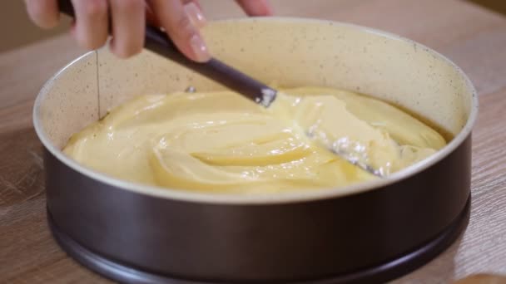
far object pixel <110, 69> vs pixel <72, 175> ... pixel <110, 69>
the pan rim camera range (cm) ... 61
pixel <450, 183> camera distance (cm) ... 67
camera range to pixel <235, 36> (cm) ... 87
